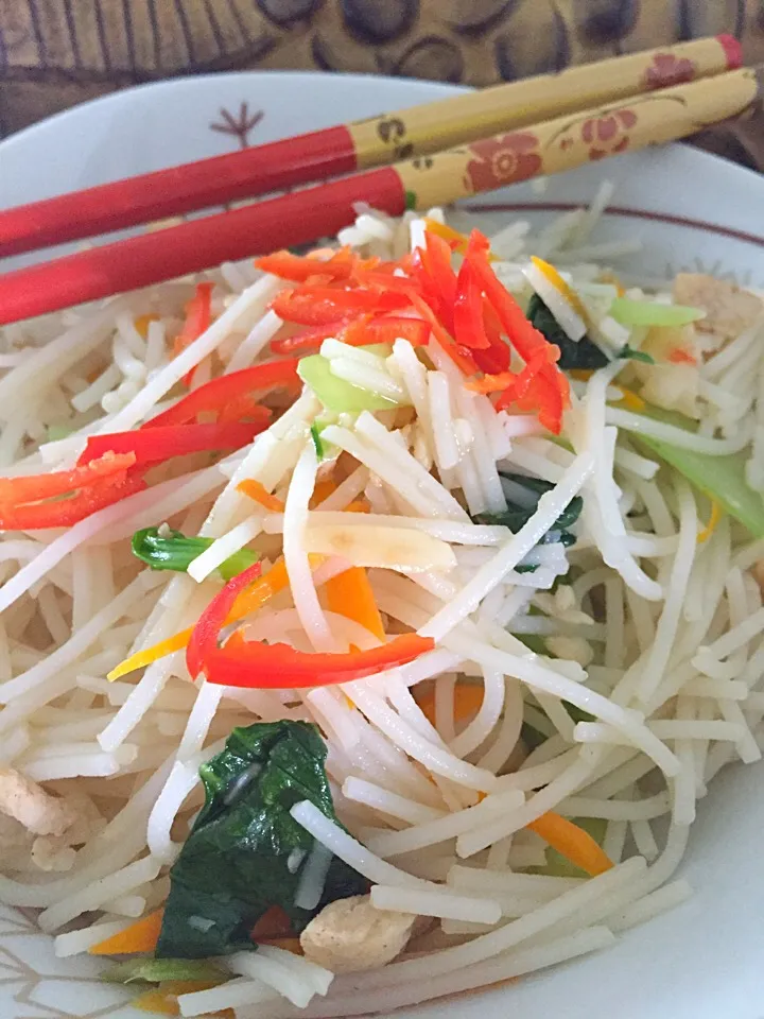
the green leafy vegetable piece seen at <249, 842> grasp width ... 0.026 m.
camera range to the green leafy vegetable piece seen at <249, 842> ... 0.168 m.
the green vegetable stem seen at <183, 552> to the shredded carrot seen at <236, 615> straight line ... 0.014 m.
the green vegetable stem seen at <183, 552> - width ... 0.006 m.
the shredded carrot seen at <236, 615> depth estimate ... 0.173 m.
